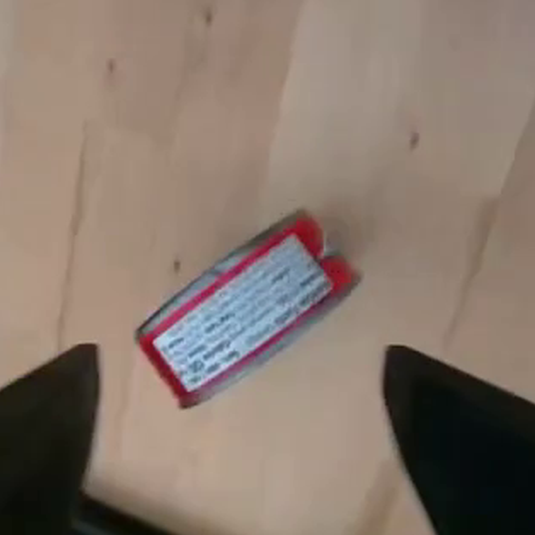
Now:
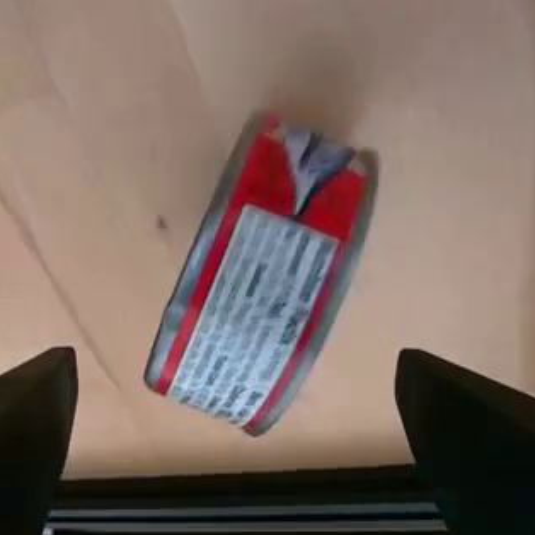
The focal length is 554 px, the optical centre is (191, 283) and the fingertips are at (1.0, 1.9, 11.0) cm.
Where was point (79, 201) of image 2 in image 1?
[131, 217]
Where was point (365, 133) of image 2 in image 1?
[359, 262]
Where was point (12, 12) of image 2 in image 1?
[178, 78]
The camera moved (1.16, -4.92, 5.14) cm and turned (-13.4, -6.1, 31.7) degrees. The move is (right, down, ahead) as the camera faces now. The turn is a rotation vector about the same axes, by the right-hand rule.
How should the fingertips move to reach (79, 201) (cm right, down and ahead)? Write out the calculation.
Match in image 1: (131, 217)
Lens distortion: small
With the camera's turn undone = (131, 217) rotated by (13.4, 6.1, -31.7) degrees = (123, 115)
Parallax in y = 115 - 201 = -86 px
Pixels from centre = 115 - 283 = -168 px
Depth = (focal length × move down - pixels from centre × move ahead) / parallax = (554 × (-4.92) - (-168) × 5.14) / (-86) = (-2725.68 - (-863.52)) / (-86) = -1862.16 / (-86) = 21.7 cm
Right of the camera = (x - centre x) × depth / focal length = (79 - 191) × 21.7 / 554 = -4.4 cm
Down from the camera = (y - centre y) × depth / focal length = (201 - 283) × 21.7 / 554 = -3.2 cm
Offset = (right, down, depth) - fingertips = (-4.4, -3.2, 21.7) - (1.0, 1.9, 11.0) = (-5.4, -5.1, 10.7) cm
Between the fingers? no
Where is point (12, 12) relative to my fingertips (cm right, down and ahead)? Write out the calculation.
Match in image 1: (178, 78)
Lens distortion: small
With the camera's turn undone = (178, 78) rotated by (13.4, 6.1, -31.7) degrees = (81, -50)
Parallax in x = 81 - 12 = 69 px
Pixels from centre = 81 - 191 = -110 px
Depth = (focal length × move right - pixels from centre × move ahead) / parallax = (554 × 1.16 - (-110) × 5.14) / 69 = (642.64 - (-565.4)) / 69 = 1208.04 / 69 = 17.5 cm
Right of the camera = (x - centre x) × depth / focal length = (12 - 191) × 17.5 / 554 = -5.7 cm
Down from the camera = (y - centre y) × depth / focal length = (12 - 283) × 17.5 / 554 = -8.6 cm
Offset = (right, down, depth) - fingertips = (-5.7, -8.6, 17.5) - (1.0, 1.9, 11.0) = (-6.7, -10.5, 6.5) cm
Between the fingers? no
